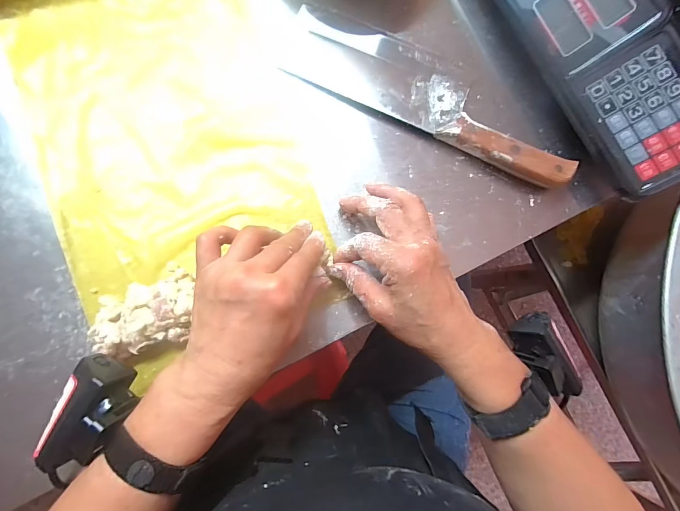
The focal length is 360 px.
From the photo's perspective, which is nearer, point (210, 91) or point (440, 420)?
point (210, 91)

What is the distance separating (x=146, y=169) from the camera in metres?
0.309

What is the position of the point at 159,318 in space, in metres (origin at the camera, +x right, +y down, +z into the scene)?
(-0.141, 0.049, 0.279)

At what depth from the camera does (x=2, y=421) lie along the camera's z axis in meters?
0.279

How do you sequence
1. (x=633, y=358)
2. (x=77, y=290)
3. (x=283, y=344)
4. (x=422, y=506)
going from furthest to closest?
(x=633, y=358) > (x=77, y=290) > (x=283, y=344) > (x=422, y=506)

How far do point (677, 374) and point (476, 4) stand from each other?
41.1 cm

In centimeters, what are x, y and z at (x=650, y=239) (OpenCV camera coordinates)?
(37.9, -1.9, 43.7)

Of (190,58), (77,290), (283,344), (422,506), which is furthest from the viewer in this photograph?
(190,58)

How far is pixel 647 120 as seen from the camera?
0.326 meters

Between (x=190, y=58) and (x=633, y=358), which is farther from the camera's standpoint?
(x=633, y=358)

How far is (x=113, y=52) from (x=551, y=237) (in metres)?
0.592

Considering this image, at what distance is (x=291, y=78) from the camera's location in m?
0.333

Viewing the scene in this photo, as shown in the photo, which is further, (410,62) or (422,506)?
(410,62)

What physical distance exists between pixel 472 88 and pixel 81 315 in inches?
16.40

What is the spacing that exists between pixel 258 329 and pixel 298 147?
194 millimetres

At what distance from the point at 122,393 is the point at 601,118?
0.459 metres

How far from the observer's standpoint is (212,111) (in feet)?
1.060

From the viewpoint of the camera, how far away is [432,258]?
0.258 m

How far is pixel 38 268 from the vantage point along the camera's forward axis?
0.965 feet

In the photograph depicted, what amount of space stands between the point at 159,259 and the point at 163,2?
0.237m

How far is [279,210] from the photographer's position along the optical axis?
326mm

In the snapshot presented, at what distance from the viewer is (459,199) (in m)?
0.350

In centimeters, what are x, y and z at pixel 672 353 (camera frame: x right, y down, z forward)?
(31.0, 9.1, 33.3)
